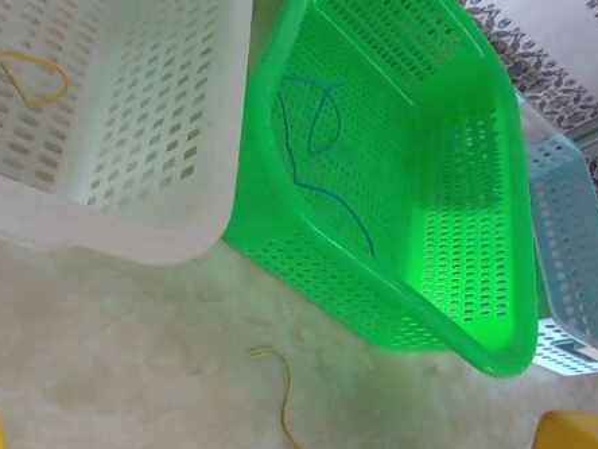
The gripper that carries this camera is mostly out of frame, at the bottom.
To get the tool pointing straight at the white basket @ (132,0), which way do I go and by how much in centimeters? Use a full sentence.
For a straight-on approach to the white basket @ (132,0), shift the end effector 8.8 cm to the left and 6.2 cm up.
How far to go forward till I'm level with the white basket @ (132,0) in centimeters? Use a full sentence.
The forward distance from the fingertips along the approach axis to the white basket @ (132,0) is 30.7 cm.
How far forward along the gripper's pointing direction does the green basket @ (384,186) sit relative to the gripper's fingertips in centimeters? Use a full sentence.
Measured along the approach axis, the fingertips are short of the green basket @ (384,186) by 39.0 cm.
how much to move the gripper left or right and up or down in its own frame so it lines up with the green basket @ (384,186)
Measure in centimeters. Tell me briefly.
You'd move 10.7 cm to the right and 9.6 cm down.
